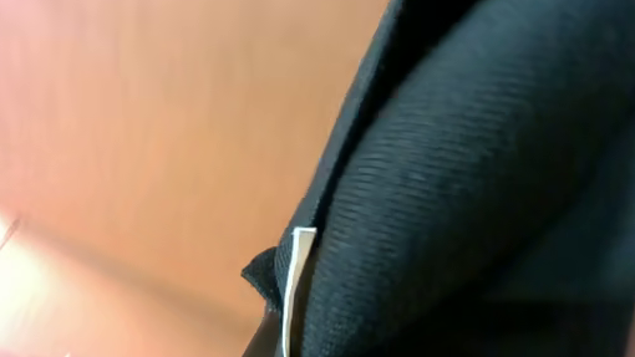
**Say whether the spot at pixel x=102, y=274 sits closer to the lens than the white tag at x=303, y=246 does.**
no

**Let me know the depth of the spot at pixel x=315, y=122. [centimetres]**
about 37.4 cm

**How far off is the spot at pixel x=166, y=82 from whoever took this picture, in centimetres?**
about 38.5 cm

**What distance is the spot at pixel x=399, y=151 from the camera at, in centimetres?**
about 8.6 cm

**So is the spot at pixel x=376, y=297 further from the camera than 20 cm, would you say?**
no

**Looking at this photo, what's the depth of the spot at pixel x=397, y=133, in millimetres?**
about 88 mm

